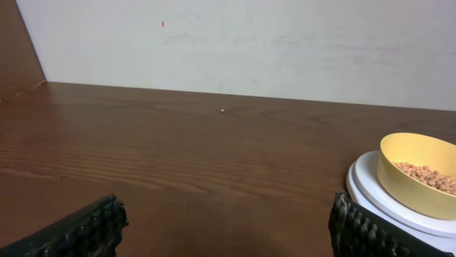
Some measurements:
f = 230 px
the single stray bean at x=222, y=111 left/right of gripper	Left
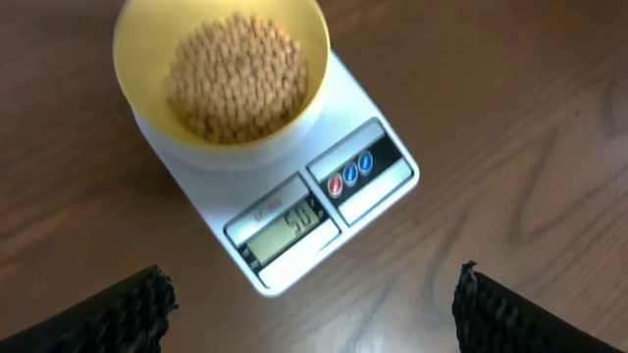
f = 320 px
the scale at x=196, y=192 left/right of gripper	Left
